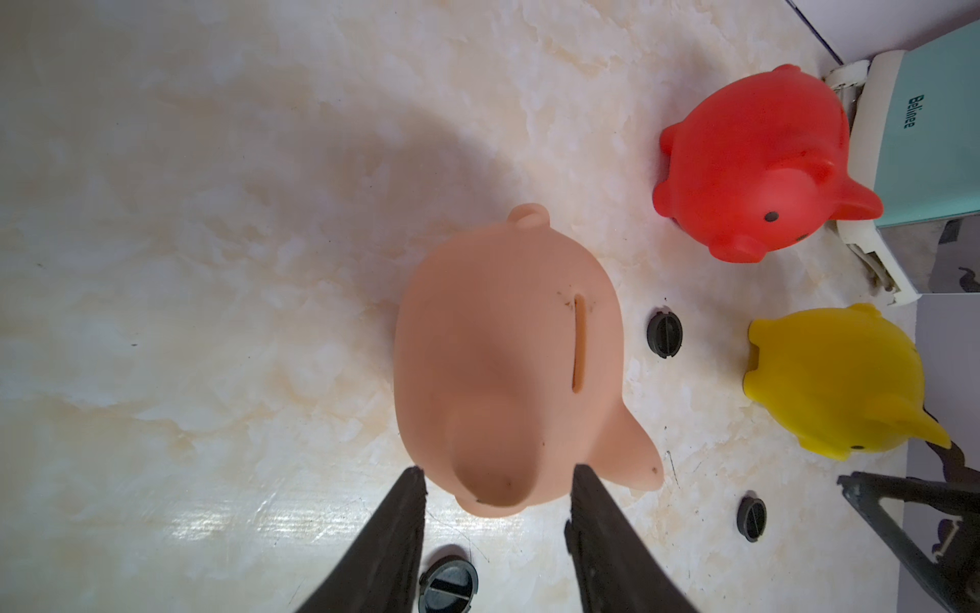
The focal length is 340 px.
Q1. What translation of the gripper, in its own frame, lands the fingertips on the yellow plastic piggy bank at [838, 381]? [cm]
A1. In gripper coordinates, the offset from the fingertips to the yellow plastic piggy bank at [838, 381] is 26.7 cm to the right, 8.9 cm down and 14.5 cm forward.

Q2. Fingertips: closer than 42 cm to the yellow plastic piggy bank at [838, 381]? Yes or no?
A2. yes

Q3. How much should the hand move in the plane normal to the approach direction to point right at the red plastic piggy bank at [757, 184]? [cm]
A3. To line the gripper up with the red plastic piggy bank at [757, 184] in its own frame, it should move 16.0 cm to the right and 5.0 cm up.

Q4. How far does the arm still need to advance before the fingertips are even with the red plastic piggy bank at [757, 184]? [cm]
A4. Ignoring sideways offset, the red plastic piggy bank at [757, 184] is ahead of the fingertips along the gripper's axis by 15.2 cm.

